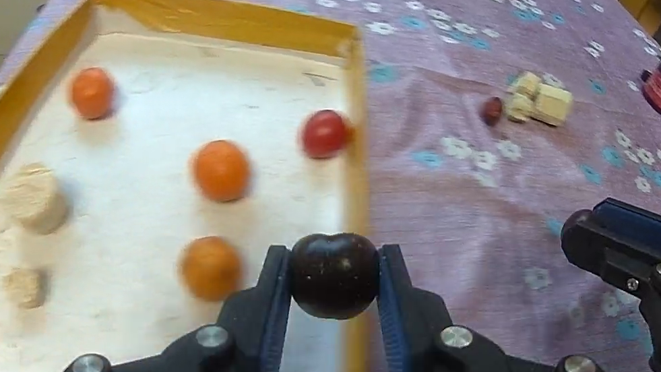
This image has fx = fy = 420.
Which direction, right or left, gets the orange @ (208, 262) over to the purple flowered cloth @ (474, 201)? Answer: Right
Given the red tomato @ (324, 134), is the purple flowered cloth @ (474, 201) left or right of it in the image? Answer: Right
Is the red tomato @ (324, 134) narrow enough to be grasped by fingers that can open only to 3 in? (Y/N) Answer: Y
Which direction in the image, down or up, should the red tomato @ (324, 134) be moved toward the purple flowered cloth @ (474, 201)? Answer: Down
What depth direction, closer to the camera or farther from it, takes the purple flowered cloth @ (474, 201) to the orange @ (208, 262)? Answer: Closer
